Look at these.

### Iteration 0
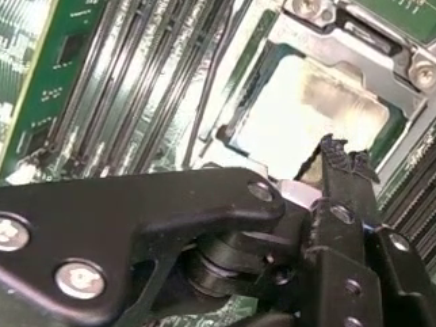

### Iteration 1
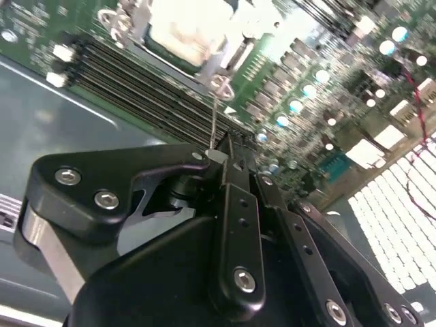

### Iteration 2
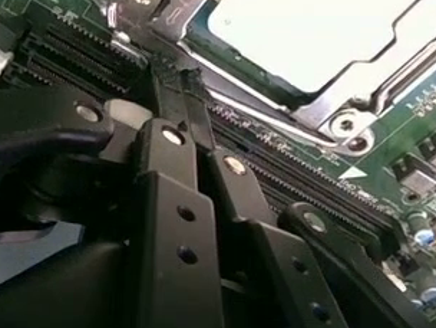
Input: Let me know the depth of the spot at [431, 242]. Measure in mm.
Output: 210 mm from the camera.
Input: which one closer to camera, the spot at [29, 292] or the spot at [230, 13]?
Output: The spot at [29, 292], by the look of it.
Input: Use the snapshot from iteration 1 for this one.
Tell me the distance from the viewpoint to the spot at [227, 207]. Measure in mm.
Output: Approximately 86 mm.
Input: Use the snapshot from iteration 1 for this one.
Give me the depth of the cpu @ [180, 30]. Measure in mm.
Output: Close to 168 mm.
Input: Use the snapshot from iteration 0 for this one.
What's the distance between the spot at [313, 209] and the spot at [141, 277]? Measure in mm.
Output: approx 46 mm
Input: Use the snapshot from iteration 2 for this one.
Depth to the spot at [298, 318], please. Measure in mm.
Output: The depth is 84 mm.
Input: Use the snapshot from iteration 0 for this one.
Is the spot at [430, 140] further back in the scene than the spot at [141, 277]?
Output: Yes.
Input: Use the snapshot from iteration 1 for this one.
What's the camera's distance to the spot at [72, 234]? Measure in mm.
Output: 67 mm or so.
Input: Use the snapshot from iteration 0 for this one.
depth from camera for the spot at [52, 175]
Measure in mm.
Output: About 205 mm.
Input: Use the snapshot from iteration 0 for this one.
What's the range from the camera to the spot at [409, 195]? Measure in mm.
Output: The camera is 201 mm from the spot at [409, 195].
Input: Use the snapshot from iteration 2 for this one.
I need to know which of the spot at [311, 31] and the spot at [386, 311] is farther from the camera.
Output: The more distant is the spot at [311, 31].
